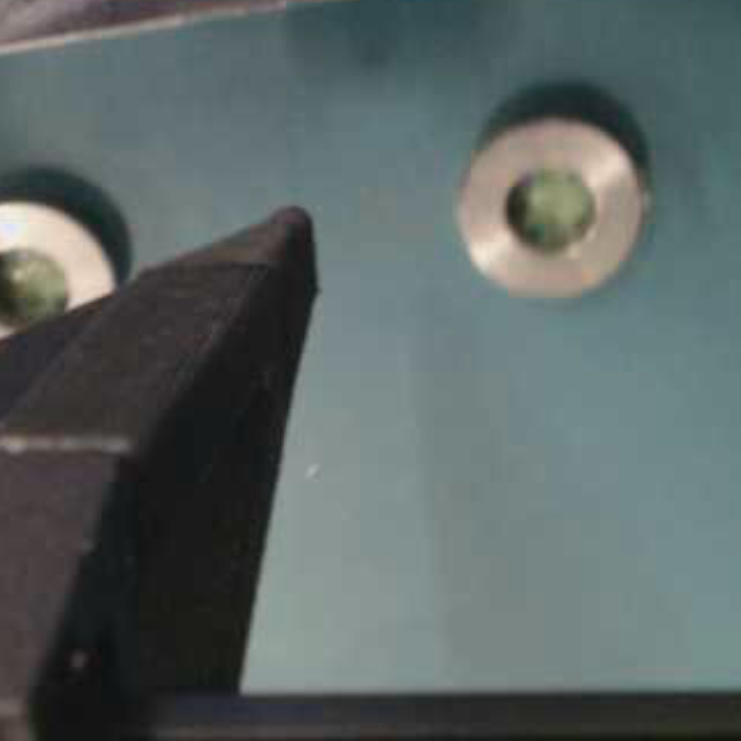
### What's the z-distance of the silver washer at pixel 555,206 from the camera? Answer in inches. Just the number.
8.1

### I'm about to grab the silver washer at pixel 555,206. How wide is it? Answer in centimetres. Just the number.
2.5

